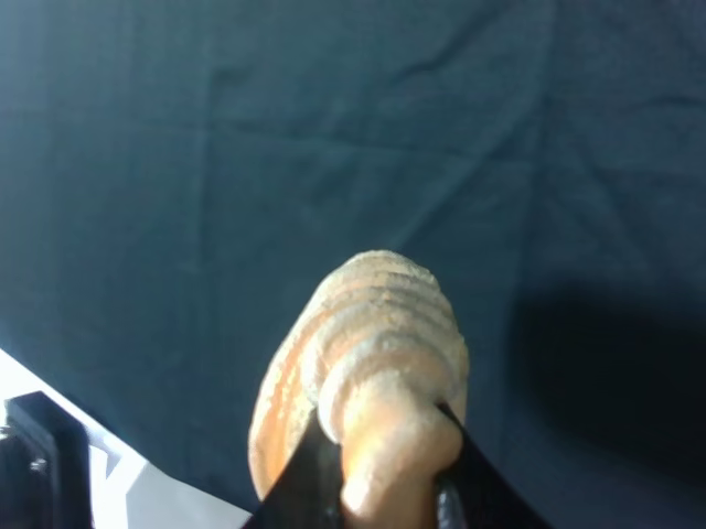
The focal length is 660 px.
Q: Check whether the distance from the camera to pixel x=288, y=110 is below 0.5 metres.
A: Yes.
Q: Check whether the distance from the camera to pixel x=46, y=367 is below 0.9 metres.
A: Yes.
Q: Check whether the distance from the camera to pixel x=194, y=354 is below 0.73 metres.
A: Yes.
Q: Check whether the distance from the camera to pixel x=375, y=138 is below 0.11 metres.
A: No.
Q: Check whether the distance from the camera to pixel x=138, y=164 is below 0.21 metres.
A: No.
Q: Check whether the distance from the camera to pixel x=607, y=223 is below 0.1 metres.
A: No.
